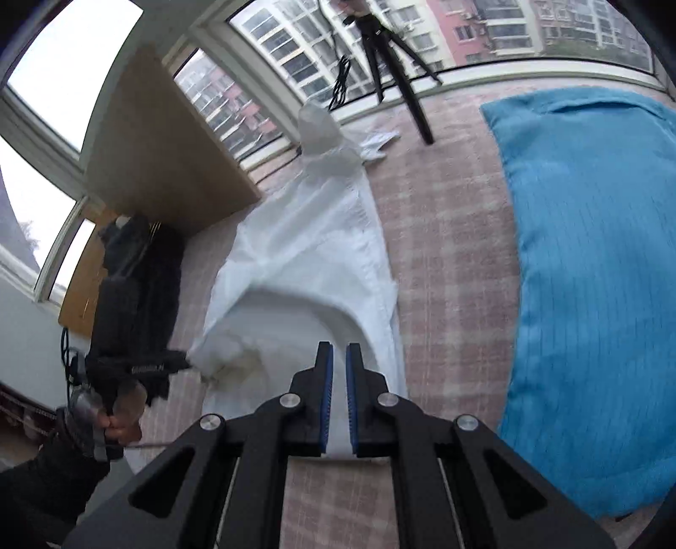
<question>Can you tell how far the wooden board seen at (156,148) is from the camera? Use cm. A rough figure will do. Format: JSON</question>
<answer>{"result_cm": 35}</answer>
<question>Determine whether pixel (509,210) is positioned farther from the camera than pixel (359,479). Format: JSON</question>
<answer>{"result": true}</answer>
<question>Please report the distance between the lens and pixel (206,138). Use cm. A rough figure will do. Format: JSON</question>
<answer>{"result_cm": 34}</answer>
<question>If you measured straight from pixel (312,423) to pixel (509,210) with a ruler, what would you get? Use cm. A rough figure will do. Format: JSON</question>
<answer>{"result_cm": 22}</answer>
